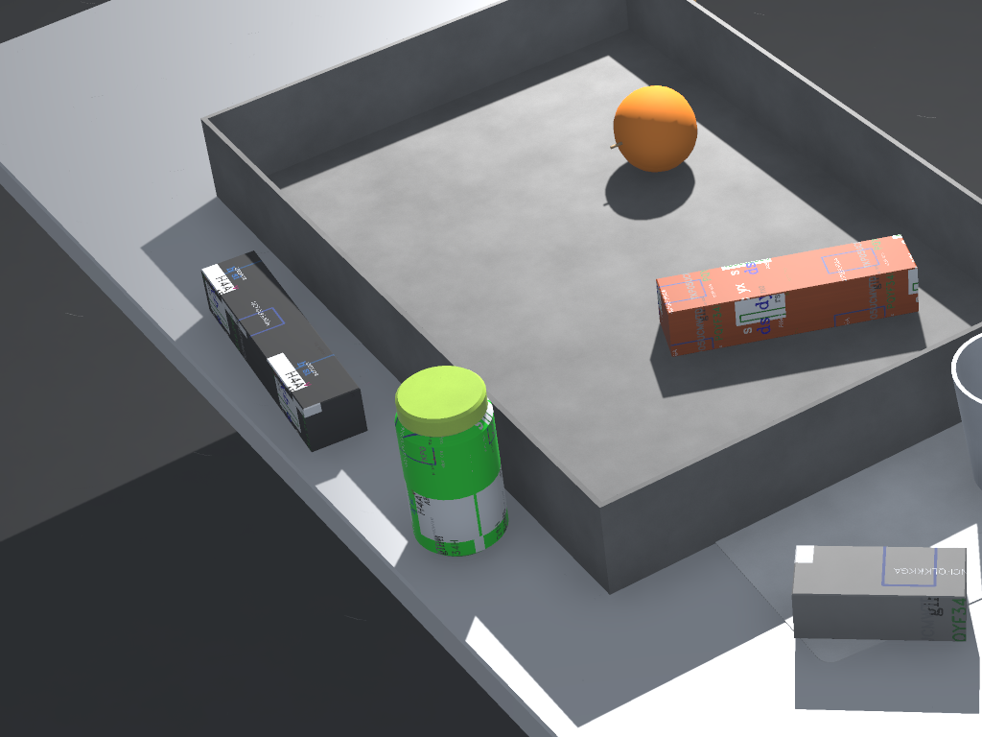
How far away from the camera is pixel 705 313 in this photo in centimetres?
194.8

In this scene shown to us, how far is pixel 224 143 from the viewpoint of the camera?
213.4 cm

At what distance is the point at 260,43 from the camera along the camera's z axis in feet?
7.869

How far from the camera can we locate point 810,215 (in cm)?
208.9

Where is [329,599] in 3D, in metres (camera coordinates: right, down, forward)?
(-0.163, 0.232, 2.736)

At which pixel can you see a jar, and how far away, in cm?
(451,461), 176.8 cm

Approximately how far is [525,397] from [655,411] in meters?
0.097

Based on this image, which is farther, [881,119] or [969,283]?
[881,119]

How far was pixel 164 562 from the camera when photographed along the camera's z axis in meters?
2.809

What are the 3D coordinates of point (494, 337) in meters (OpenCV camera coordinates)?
(0.002, -0.023, 2.011)

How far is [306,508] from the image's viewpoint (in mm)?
2853

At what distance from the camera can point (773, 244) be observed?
206.5cm

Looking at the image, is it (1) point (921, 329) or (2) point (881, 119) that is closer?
(1) point (921, 329)

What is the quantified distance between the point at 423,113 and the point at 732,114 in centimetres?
25.9

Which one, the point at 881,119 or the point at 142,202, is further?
the point at 881,119

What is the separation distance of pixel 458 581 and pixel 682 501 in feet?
0.525

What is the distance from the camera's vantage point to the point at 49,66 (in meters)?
2.408

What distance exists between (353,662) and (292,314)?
0.735 meters
